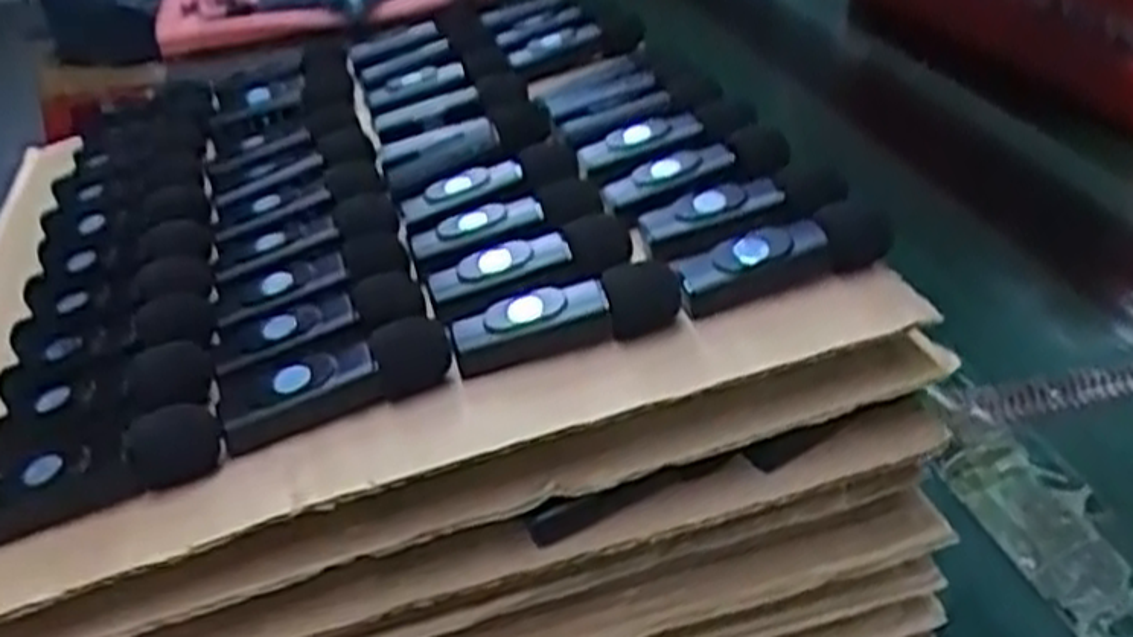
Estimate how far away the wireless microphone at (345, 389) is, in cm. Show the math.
Edge pixels: (220, 420), (447, 339)
True size across the line of sight ≈ 6.6 cm
Size in the image = √((447 − 220)² + (420 − 339)²) = 241 px
Focal length ≈ 1090 px
Distance = focal length × true size / size in the image = 1090 × 6.6 / 241 = 29.9 cm
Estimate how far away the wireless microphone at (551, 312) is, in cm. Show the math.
Edge pixels: (453, 345), (680, 288)
True size across the line of sight ≈ 6.6 cm
Size in the image = √((680 − 453)² + (345 − 288)²) = 234 px
Distance = focal length × true size / size in the image = 1090 × 6.6 / 234 = 30.7 cm
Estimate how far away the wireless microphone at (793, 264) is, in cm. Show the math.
Edge pixels: (681, 290), (889, 222)
True size across the line of sight ≈ 6.3 cm
Size in the image = √((889 − 681)² + (290 − 222)²) = 219 px
Distance = focal length × true size / size in the image = 1090 × 6.3 / 219 = 31.4 cm
